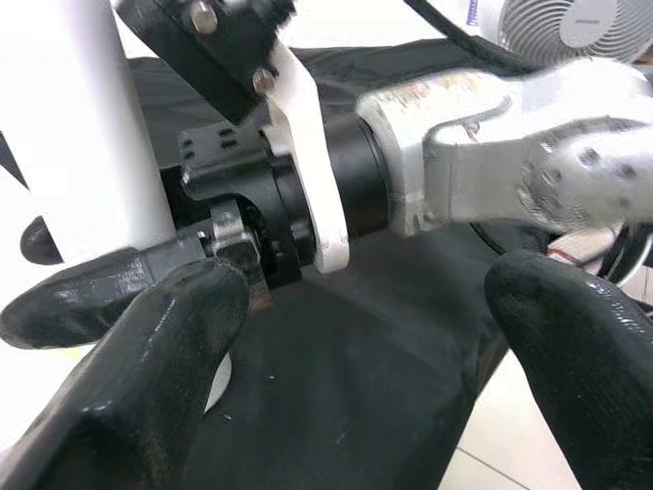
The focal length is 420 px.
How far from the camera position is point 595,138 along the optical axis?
125 mm

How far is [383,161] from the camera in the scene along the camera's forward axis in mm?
141

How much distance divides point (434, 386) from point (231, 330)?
0.151 metres

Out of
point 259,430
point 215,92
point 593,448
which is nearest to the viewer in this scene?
point 593,448

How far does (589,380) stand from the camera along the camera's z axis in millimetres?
67

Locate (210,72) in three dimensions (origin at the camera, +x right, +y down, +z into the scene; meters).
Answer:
(-0.032, -0.045, 0.110)

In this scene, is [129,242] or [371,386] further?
[371,386]

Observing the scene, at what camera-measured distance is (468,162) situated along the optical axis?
134 mm

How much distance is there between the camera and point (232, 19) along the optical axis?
0.333 feet

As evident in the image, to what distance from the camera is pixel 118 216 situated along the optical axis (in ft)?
0.417

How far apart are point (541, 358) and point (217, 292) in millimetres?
65

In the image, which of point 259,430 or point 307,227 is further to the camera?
point 259,430

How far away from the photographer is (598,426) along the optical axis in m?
0.065

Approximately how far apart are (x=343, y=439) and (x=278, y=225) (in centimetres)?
11.2

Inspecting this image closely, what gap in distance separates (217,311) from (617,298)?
7.1 centimetres

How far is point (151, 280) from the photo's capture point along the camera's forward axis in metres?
0.123

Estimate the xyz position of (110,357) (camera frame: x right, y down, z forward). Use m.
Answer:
(-0.032, 0.016, 0.060)

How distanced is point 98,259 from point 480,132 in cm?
12.4

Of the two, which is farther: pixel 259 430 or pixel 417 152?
pixel 259 430

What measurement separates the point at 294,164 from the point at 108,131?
55 mm

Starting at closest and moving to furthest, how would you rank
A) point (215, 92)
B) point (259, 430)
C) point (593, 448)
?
point (593, 448), point (215, 92), point (259, 430)

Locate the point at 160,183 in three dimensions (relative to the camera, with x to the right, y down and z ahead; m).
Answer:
(-0.057, -0.021, 0.138)

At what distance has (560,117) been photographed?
127 millimetres
